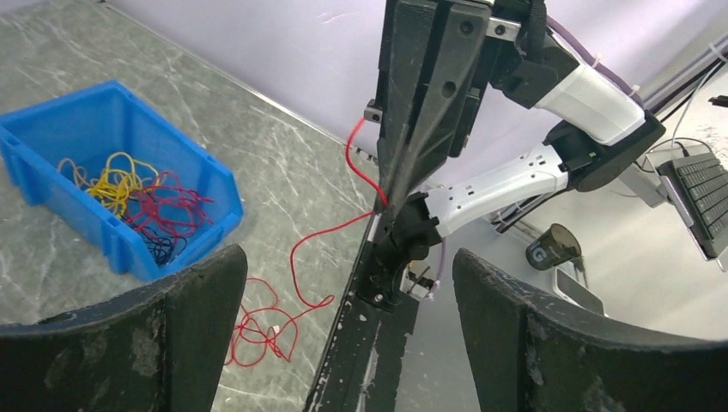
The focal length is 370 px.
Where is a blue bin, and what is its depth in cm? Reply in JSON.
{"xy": [94, 122], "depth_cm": 48.4}
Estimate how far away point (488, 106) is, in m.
0.727
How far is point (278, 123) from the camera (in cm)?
74.9
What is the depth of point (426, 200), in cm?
56.1
